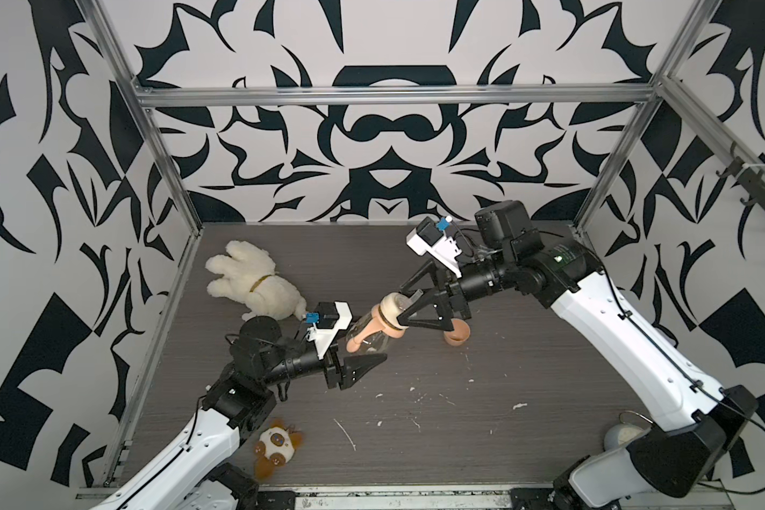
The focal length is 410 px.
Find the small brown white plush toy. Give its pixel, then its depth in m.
(277, 446), 0.805 m
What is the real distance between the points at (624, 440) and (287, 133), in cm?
101.5
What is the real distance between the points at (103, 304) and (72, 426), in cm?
24.1
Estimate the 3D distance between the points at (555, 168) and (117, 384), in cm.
122.6
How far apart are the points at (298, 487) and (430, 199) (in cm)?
82.1
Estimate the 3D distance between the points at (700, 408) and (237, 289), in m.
0.884
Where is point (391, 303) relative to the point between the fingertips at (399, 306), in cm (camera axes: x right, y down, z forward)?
-1.3, -0.6, -0.9
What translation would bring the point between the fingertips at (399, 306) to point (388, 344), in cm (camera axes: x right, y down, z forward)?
-1.7, 6.3, 2.1
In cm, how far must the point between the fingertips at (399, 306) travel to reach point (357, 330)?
10.7
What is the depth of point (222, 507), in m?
0.609
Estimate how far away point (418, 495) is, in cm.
78.2
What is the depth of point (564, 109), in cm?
99.6
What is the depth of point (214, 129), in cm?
102.8
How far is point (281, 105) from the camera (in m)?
0.981
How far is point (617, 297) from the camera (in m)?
0.481
